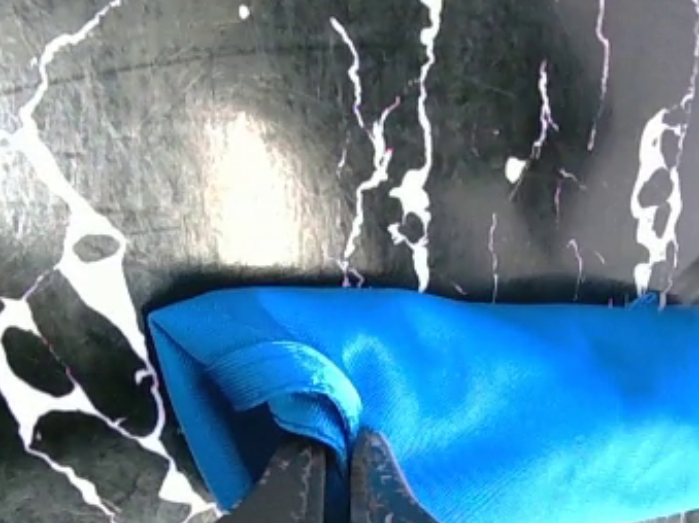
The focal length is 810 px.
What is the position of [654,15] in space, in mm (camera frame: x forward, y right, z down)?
(202, 75, -60)

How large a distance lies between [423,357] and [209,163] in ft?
0.177

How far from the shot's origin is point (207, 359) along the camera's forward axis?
0.419 feet

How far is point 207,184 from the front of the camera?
0.134m

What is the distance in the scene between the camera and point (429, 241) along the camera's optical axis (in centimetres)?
17.0

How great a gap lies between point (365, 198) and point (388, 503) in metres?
0.069

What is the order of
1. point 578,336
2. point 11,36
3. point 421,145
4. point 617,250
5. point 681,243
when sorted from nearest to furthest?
point 11,36, point 421,145, point 578,336, point 617,250, point 681,243

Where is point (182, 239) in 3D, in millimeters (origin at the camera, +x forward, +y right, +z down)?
(133, -27, -3)

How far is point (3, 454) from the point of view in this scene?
121mm

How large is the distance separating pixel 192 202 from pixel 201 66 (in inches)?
0.84

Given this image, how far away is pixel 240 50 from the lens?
0.133 metres

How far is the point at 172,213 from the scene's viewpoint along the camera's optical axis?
0.131 m

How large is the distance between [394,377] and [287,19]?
6.5 cm

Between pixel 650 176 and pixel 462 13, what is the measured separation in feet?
0.282

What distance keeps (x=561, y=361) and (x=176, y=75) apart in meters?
0.104

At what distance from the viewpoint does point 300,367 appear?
0.414 feet

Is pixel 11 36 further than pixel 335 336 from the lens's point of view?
No

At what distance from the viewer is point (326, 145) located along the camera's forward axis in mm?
148

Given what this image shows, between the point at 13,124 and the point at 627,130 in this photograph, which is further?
the point at 627,130

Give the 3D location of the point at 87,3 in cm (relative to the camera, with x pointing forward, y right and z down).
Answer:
(11.6, -3.6, -3.6)

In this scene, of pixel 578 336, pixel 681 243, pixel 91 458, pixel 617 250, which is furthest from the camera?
pixel 681 243

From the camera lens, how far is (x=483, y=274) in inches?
7.26

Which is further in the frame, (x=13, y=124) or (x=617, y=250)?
(x=617, y=250)
